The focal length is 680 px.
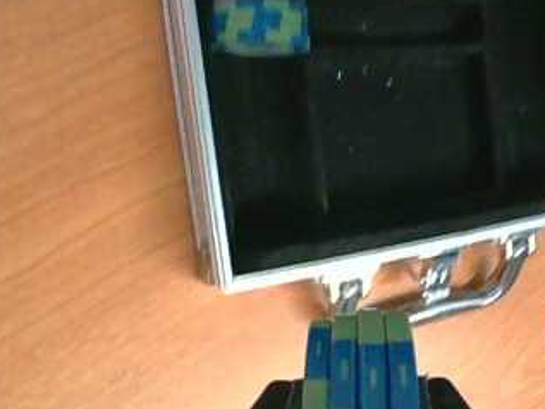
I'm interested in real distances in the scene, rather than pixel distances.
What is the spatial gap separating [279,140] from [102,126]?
70 mm

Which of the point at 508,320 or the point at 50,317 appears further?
the point at 508,320

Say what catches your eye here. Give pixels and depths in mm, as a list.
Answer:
- case [179,19]: 256 mm

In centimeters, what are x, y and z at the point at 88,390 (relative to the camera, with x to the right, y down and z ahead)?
(-6.9, 7.0, 26.7)

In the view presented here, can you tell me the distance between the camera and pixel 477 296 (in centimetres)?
32.7

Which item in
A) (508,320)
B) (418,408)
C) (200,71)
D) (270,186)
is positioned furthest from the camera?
(508,320)

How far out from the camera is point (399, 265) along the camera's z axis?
32.0 cm

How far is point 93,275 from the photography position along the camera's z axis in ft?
0.879

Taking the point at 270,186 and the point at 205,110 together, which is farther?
the point at 270,186

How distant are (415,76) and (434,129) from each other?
2.7 cm

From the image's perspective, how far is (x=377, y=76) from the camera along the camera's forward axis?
0.308 meters

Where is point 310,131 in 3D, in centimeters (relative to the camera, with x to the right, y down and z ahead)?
(1.7, -3.2, 28.9)

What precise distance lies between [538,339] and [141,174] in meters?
0.228

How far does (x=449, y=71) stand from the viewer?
0.323 metres

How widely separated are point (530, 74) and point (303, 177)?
143mm

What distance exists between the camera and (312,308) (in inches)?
11.89

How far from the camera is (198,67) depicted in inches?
9.88

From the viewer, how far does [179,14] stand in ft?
0.836
